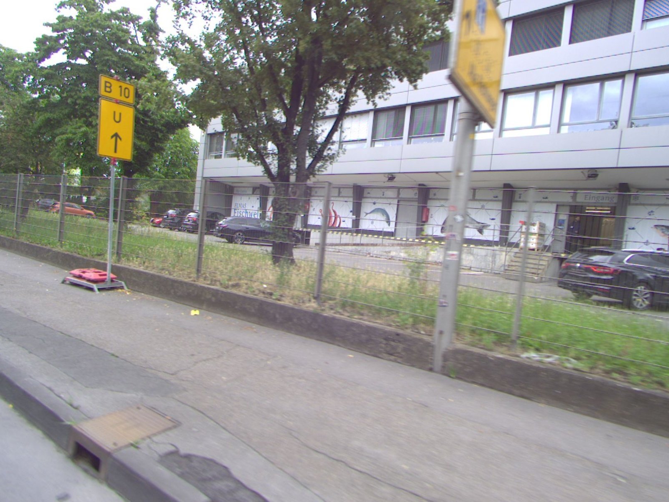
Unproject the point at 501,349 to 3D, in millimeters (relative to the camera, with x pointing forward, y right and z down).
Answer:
(4172, 1729, 973)

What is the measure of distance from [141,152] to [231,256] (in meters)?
8.41

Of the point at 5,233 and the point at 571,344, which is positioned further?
the point at 5,233

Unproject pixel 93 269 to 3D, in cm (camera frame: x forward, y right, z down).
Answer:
(774, -442, 33)

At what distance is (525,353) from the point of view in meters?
4.03

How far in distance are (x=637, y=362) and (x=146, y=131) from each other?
1512 centimetres

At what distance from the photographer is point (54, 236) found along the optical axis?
35.6 ft

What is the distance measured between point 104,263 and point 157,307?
94.2 inches

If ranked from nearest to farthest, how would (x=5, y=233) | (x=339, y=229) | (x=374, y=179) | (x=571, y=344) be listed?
(x=571, y=344) < (x=5, y=233) < (x=374, y=179) < (x=339, y=229)

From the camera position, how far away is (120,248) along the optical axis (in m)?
8.30

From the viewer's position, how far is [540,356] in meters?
3.98

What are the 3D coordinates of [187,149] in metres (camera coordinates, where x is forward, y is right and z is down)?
(58.42, -20.36, -13.45)

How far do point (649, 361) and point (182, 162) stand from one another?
56.6 metres

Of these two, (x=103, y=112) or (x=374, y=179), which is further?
(x=374, y=179)

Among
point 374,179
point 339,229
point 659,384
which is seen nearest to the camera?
point 659,384

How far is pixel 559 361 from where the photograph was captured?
3.84m

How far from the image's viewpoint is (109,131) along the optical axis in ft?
23.2

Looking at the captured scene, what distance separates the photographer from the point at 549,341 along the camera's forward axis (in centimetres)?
410

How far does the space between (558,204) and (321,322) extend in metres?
18.1

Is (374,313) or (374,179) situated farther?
(374,179)

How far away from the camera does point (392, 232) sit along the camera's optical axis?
25503 mm

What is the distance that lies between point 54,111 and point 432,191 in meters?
17.9

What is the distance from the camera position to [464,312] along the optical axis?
5009 mm
